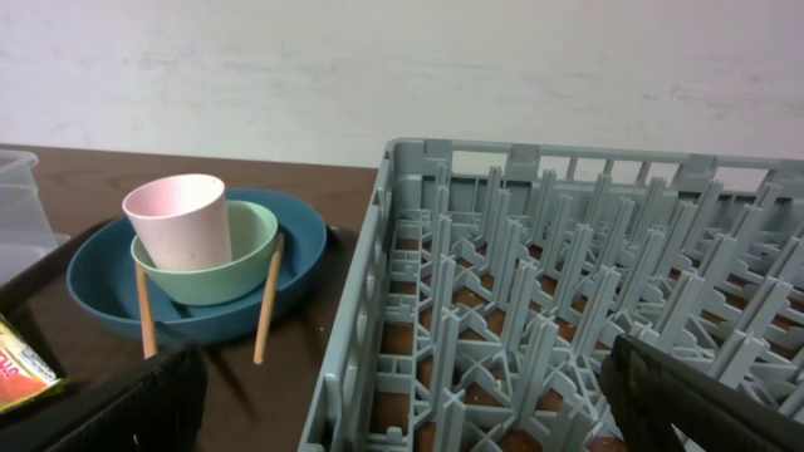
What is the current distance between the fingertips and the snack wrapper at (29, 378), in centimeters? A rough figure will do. Approximately 31 centimeters.
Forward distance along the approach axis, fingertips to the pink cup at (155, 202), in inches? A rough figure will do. Approximately 9 inches.
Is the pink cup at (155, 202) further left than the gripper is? Yep.
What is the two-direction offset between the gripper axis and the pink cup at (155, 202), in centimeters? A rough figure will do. Left 20 centimeters / down 5 centimeters.
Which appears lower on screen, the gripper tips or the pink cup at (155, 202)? The gripper tips.
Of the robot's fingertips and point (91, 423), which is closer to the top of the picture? The robot's fingertips.
